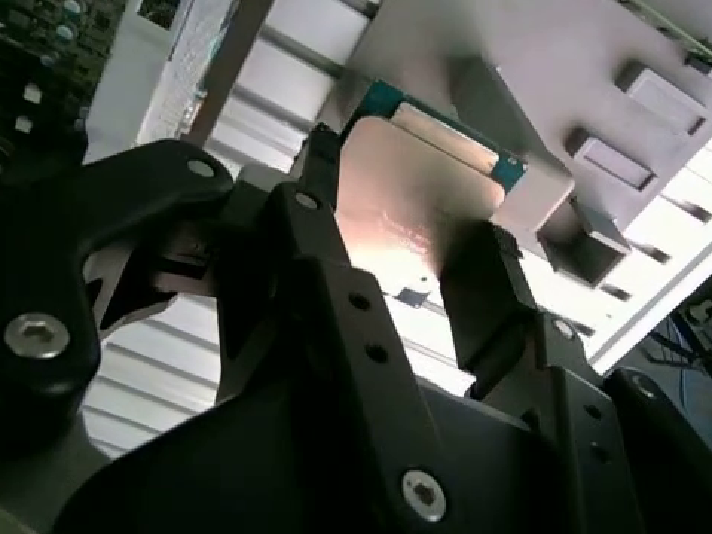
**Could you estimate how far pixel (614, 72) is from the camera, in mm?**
338 mm.

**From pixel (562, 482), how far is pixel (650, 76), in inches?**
Estimated: 12.4 in.

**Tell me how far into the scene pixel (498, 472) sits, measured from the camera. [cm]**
8.0 cm or so.

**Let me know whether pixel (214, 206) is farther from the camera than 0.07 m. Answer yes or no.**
Yes.

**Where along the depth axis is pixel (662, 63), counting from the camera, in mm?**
Close to 334 mm.

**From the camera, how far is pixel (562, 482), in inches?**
Estimated at 3.1 in.

